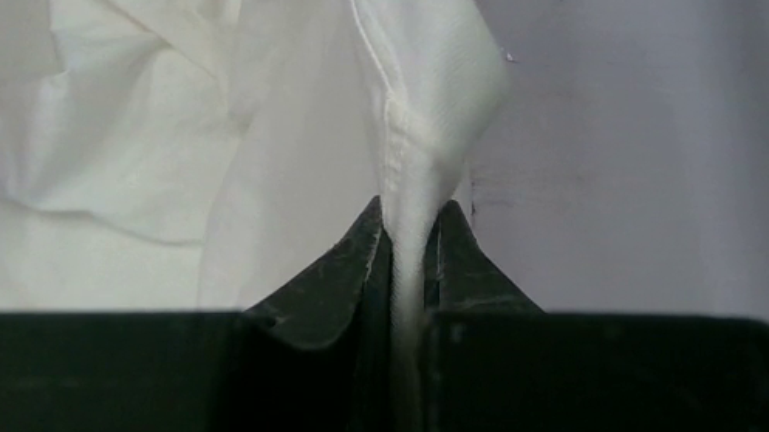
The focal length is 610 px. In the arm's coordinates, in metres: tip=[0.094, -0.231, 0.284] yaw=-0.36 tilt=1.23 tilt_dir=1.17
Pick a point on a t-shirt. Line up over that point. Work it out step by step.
T-shirt: pixel (399, 47)
Spot straight below the gripper: (418, 213)
Offset right in the picture ≈ -0.006 m
Offset up in the picture ≈ 0.025 m
Picture right, in the arm's axes = (cos(yaw), sin(yaw)) = (cos(-0.36), sin(-0.36)) = (0.936, -0.352)
Picture up, in the arm's axes = (-sin(yaw), cos(yaw)) = (0.352, 0.936)
Move = offset right × picture right + offset up × picture up = -0.006 × (0.936, -0.352) + 0.025 × (0.352, 0.936) = (0.003, 0.026) m
New position = tip + move = (0.094, -0.231) + (0.003, 0.026) = (0.097, -0.205) m
Distance to move = √(0.003² + 0.026²) = 0.026 m
Lined up already (within 0.02 m)? 0.026 ≥ 0.02, so no
